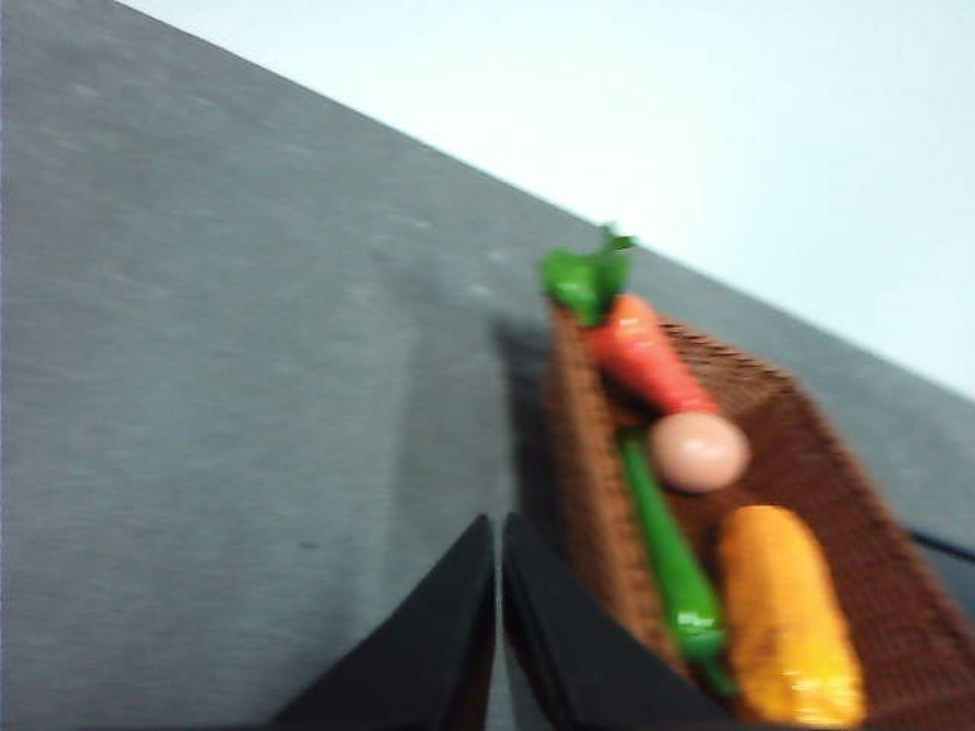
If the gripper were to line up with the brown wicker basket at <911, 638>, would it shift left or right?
right
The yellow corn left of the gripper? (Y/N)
N
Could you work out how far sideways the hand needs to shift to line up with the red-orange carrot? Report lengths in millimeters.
right 74
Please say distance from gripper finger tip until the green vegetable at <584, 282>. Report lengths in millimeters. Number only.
271
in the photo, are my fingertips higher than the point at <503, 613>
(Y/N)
Y
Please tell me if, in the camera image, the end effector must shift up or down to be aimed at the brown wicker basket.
down
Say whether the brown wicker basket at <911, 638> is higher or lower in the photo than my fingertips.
lower
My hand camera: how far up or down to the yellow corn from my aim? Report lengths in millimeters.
down 118
